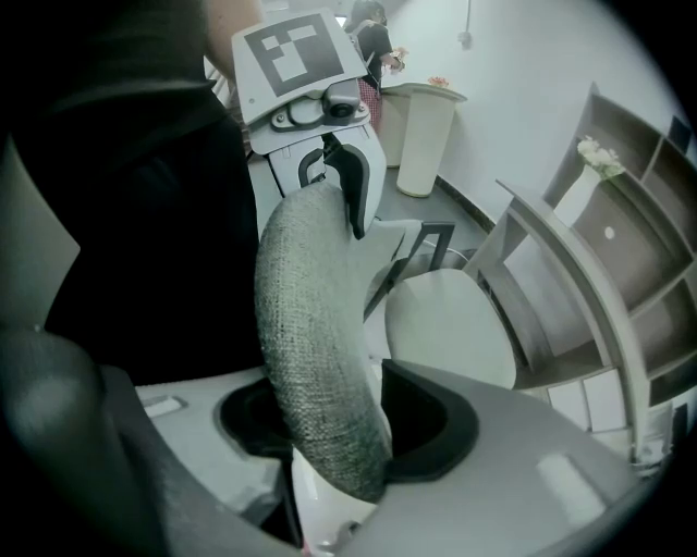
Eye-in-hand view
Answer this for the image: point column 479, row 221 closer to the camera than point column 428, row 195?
Yes.
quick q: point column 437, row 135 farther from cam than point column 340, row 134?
Yes.
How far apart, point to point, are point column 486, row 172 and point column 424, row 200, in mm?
495 mm.
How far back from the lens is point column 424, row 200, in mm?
1132 mm.
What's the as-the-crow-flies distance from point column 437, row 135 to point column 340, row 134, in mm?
1189 mm.
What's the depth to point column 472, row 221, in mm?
1001 mm.
